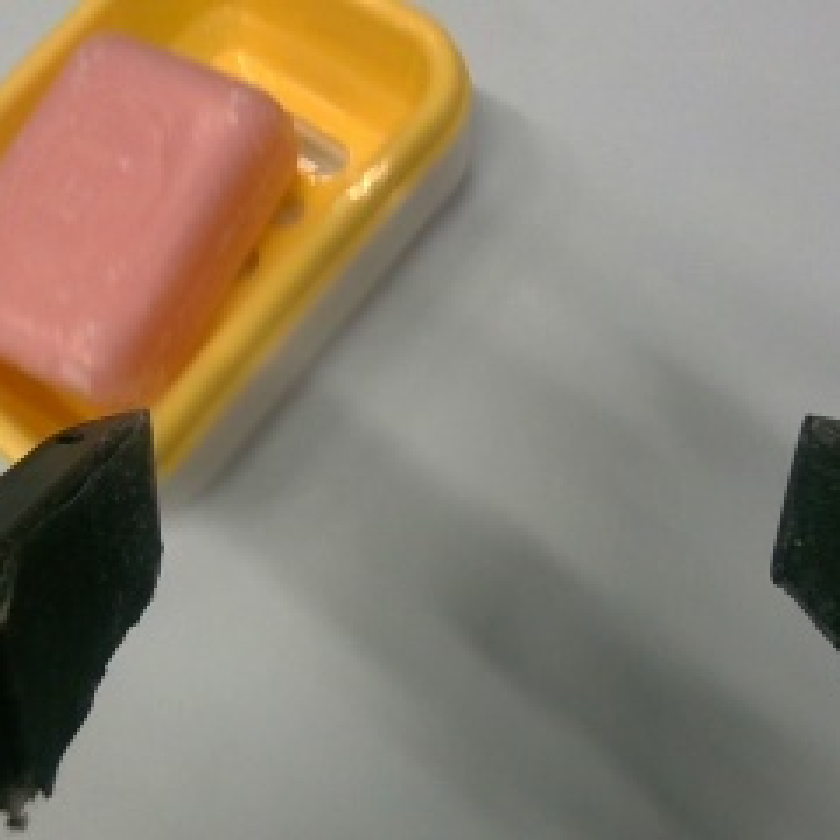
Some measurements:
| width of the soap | 57 millimeters. |
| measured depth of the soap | 152 millimeters. |
